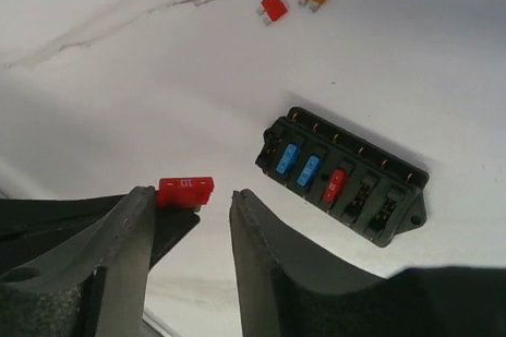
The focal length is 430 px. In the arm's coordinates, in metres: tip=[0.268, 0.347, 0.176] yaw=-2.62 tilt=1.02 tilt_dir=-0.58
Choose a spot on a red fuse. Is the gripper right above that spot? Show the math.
Red fuse: at (187, 192)
Going straight down, the gripper lands at: (184, 197)
Offset right in the image ~ 0.002 m
Offset up in the image ~ 0.002 m
Image right, in the arm's axes = (cos(yaw), sin(yaw)) = (cos(-2.62), sin(-2.62)) = (-0.867, -0.498)
Image up, in the arm's axes = (-sin(yaw), cos(yaw)) = (0.498, -0.867)
Move = offset right * image right + offset up * image up = 0.002 * (-0.867, -0.498) + 0.002 * (0.498, -0.867) = (-0.001, -0.003) m
Target = tip + move = (0.268, 0.347) + (-0.001, -0.003) = (0.267, 0.344) m
Distance to move = sqrt((-0.001)**2 + (-0.003)**2) = 0.003 m
Lined up (within 0.02 m)? 0.003 < 0.02, so yes
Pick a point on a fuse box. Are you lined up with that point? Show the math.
Fuse box: at (368, 189)
Going straight down, the gripper lands at: (184, 197)
Offset right in the image ~ 0.024 m
Offset up in the image ~ -0.009 m
Image right, in the arm's axes = (cos(yaw), sin(yaw)) = (cos(-2.62), sin(-2.62)) = (-0.867, -0.498)
Image up, in the arm's axes = (-sin(yaw), cos(yaw)) = (0.498, -0.867)
Move = offset right * image right + offset up * image up = 0.024 * (-0.867, -0.498) + (-0.009) * (0.498, -0.867) = (-0.025, -0.004) m
Target = tip + move = (0.268, 0.347) + (-0.025, -0.004) = (0.243, 0.343) m
Distance to move = sqrt((-0.025)**2 + (-0.004)**2) = 0.025 m
Lined up (within 0.02 m)? 0.025 >= 0.02, so no
